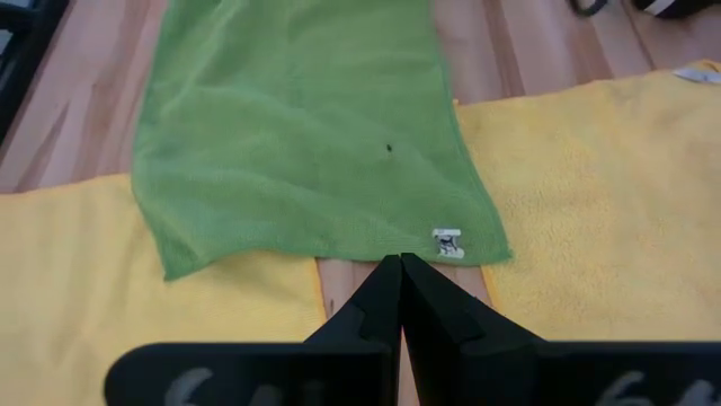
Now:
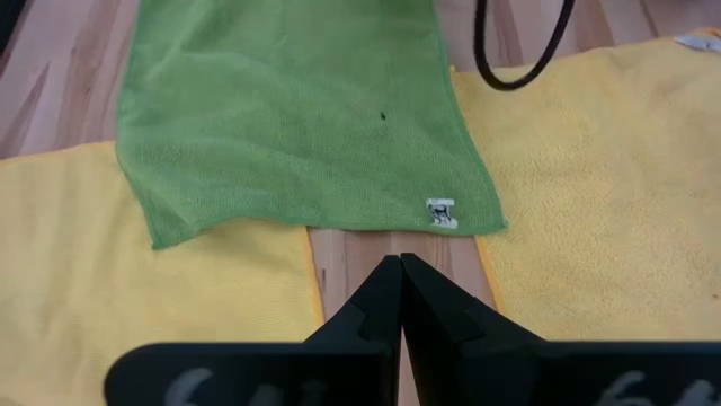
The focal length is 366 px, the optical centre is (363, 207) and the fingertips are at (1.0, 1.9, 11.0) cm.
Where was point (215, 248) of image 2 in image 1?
[225, 280]
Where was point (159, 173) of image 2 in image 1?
[172, 204]
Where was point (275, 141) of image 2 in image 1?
[283, 173]
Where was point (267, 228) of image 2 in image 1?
[276, 260]
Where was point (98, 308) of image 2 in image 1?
[111, 338]
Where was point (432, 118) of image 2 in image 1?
[436, 150]
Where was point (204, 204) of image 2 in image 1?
[214, 235]
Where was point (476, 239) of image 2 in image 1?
[482, 269]
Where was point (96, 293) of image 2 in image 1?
[109, 324]
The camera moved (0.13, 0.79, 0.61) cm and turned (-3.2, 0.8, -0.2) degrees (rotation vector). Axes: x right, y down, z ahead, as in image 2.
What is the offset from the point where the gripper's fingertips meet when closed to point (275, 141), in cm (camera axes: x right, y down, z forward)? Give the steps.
Same point in image 1: (283, 173)
Lens distortion: small
With the camera's turn undone = (283, 173) rotated by (3.2, -0.8, 0.2) degrees = (277, 152)
Shift in y = 152 - 141 = 11 px
Pixels from centre = 152 - 207 = -55 px
Depth = (focal length · move down - pixels from centre · move ahead) / shift = (366 · 0.79 - (-55) · 0.61) / 11 = (289.14 - (-33.55)) / 11 = 322.69 / 11 = 29.3 cm
Right of the camera = (x - centre x) · depth / focal length = (275 - 363) · 29.3 / 366 = -7.0 cm
Down from the camera = (y - centre y) · depth / focal length = (141 - 207) · 29.3 / 366 = -5.3 cm
From the fingertips = (right, down, depth) - fingertips = (-7.0, -5.3, 29.3) - (1.0, 1.9, 11.0) = (-8.0, -7.2, 18.3) cm
Would the fingertips close on that exact spot? no
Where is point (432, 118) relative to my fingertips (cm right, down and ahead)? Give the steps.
Same point in image 1: (436, 150)
Lens distortion: small
With the camera's turn undone = (436, 150) rotated by (3.2, -0.8, 0.2) degrees = (432, 129)
Shift in y = 129 - 118 = 11 px
Pixels from centre = 129 - 207 = -78 px
Depth = (focal length · move down - pixels from centre · move ahead) / shift = (366 · 0.79 - (-78) · 0.61) / 11 = (289.14 - (-47.58)) / 11 = 336.72 / 11 = 30.6 cm
Right of the camera = (x - centre x) · depth / focal length = (432 - 363) · 30.6 / 366 = 5.8 cm
Down from the camera = (y - centre y) · depth / focal length = (118 - 207) · 30.6 / 366 = -7.4 cm
From the fingertips = (right, down, depth) - fingertips = (5.8, -7.4, 30.6) - (1.0, 1.9, 11.0) = (4.8, -9.3, 19.6) cm
Would the fingertips close on that exact spot? no
